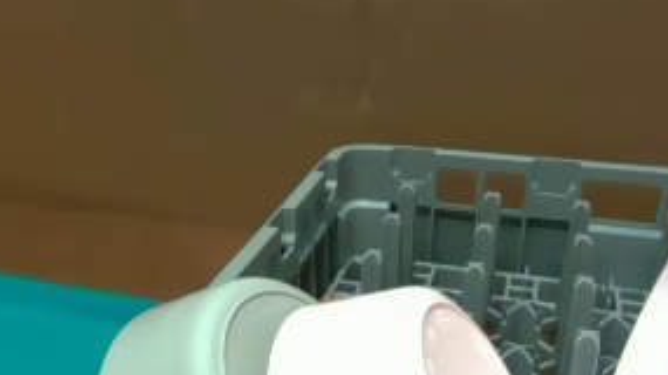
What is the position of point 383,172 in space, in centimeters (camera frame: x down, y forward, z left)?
(-1.0, 54.2, -3.3)

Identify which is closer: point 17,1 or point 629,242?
point 629,242

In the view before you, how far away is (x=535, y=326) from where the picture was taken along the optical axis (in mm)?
462

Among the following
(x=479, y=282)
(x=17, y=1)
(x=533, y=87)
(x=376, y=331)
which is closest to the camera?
(x=376, y=331)

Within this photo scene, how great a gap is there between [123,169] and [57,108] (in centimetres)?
8.3

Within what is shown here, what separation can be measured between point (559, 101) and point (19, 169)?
1.642ft

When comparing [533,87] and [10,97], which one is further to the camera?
[10,97]

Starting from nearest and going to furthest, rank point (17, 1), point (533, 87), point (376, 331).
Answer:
point (376, 331)
point (533, 87)
point (17, 1)

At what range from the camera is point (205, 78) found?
0.641 meters

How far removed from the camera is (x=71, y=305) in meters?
0.510

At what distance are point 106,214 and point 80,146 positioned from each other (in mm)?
69

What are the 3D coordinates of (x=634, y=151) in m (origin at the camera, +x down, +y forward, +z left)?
(-0.025, 0.571, -0.216)

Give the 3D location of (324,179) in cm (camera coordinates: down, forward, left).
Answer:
(-0.5, 49.4, 0.7)

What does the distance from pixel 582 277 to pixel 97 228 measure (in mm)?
406

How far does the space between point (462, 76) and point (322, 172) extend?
145mm

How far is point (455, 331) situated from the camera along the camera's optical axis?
0.888ft

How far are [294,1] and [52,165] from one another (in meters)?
0.294

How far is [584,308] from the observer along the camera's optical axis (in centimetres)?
48.4

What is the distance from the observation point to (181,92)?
25.64 inches

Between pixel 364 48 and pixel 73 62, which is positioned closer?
pixel 364 48

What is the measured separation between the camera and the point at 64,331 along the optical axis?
0.489 metres

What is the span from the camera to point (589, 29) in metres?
0.552

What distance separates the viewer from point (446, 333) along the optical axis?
0.266m
